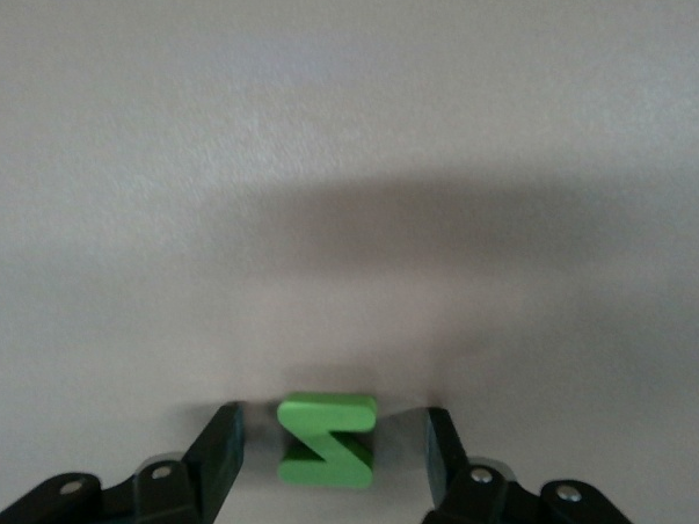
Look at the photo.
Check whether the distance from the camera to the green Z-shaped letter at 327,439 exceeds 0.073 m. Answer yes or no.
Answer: yes
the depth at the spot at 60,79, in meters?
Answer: about 0.139 m
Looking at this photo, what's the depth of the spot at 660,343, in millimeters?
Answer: about 141 mm
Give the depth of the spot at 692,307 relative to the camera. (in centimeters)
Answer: about 13.8 cm
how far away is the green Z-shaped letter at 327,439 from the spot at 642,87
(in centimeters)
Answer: about 14.4 cm
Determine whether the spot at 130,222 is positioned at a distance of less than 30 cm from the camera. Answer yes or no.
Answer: yes
